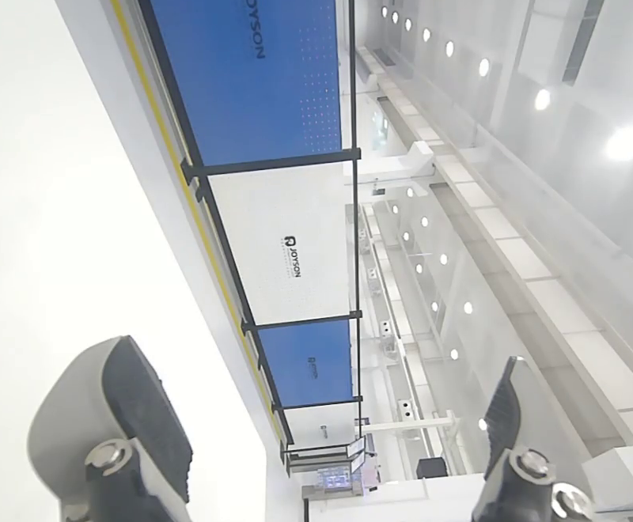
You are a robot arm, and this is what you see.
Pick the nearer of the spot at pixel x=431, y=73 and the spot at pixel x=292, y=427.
The spot at pixel x=292, y=427
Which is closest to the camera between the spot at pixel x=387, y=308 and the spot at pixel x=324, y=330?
The spot at pixel x=324, y=330
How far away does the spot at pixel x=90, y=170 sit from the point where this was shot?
Approx. 37 centimeters
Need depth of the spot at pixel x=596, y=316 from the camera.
Approx. 440 centimeters
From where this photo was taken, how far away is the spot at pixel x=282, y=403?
Approx. 375 centimeters
